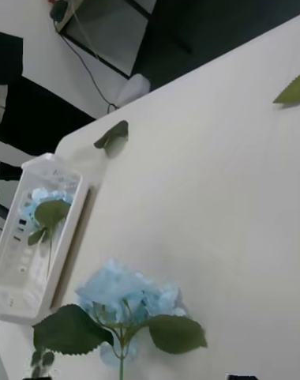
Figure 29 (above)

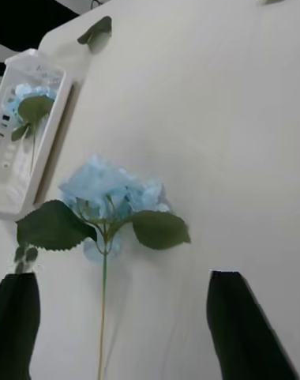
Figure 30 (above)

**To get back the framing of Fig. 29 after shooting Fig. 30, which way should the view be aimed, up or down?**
Up

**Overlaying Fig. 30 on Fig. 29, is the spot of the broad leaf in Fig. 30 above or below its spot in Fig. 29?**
Above

